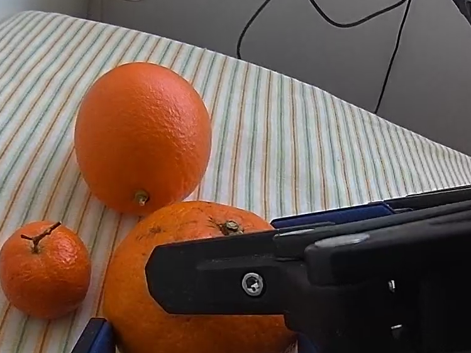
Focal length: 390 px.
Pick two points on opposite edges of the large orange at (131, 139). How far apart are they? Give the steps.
Real size ≈ 6.3 cm
Edges: (77, 162), (206, 109)
Size in the image = sqrt((206 - 77)^2 + (162 - 109)^2) = 139 px
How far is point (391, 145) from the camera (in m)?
0.289
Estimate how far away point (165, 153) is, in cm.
15.6
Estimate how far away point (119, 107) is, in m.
0.151
